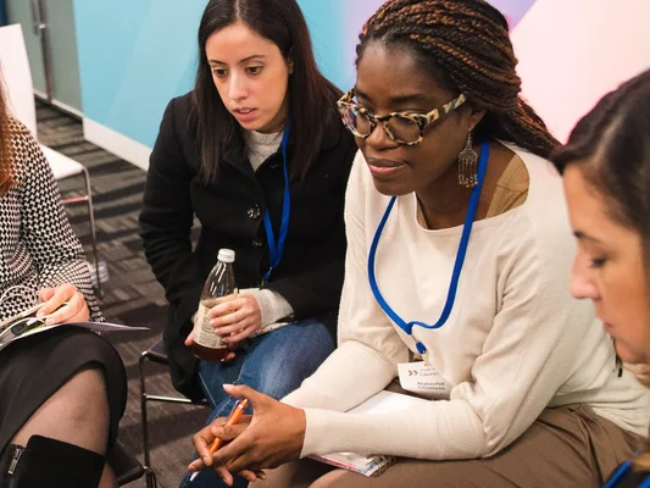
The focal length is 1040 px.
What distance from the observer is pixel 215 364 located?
2418 millimetres

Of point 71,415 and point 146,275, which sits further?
point 146,275

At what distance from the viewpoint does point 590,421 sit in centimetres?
193

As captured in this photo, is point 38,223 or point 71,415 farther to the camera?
point 38,223

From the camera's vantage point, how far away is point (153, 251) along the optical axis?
268 cm

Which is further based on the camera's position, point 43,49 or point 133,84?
point 43,49

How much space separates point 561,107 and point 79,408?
1867 millimetres

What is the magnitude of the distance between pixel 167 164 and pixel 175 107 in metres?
0.14

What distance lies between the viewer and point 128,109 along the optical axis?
5784 millimetres

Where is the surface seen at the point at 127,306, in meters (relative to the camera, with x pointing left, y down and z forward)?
(0.79, 0.25, 4.12)

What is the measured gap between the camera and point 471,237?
6.26 ft

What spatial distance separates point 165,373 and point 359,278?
1.63 meters

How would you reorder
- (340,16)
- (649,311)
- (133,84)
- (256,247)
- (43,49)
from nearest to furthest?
1. (649,311)
2. (256,247)
3. (340,16)
4. (133,84)
5. (43,49)

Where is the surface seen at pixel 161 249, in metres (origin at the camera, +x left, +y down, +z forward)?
(0.42, 0.01, 2.67)

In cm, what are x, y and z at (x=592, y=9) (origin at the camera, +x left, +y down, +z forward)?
(-76, -68, 311)

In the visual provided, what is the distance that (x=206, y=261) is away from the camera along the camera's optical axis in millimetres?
2652

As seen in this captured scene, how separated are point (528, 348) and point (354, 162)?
1.96 ft

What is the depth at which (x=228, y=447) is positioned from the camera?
6.02ft

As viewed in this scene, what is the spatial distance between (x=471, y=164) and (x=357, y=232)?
35 cm

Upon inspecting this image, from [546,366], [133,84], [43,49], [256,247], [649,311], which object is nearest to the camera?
[649,311]

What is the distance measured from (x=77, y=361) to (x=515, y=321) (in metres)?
0.92

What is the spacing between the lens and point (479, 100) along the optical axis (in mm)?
1846

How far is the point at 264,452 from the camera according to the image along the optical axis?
1.84 m
